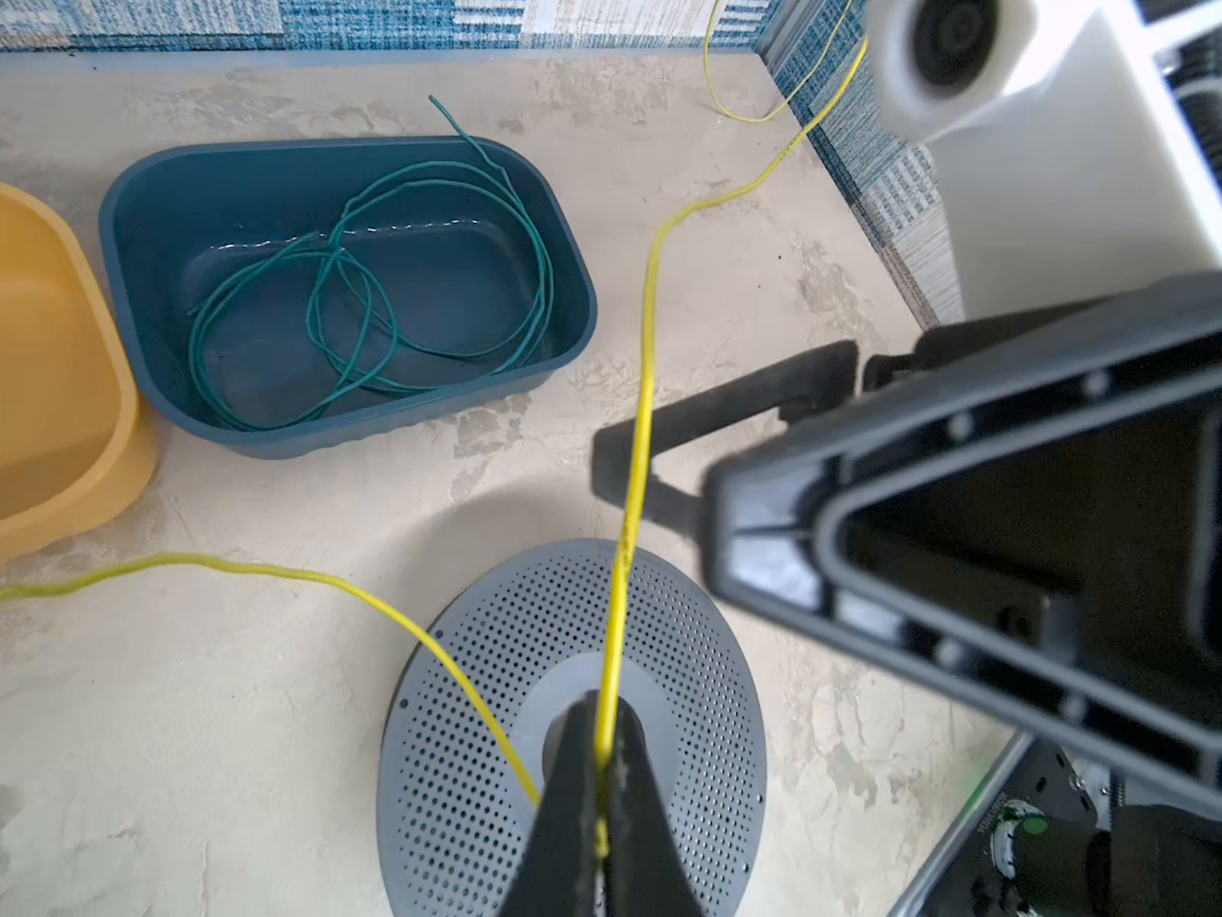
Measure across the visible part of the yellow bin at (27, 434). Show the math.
Real size ≈ 15.4 cm
Edge pixels: (29, 196), (29, 551)
Size in the image = 551 − 196 = 355 px
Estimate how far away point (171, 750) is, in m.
0.248
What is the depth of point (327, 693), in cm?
27.7
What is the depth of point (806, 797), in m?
0.358
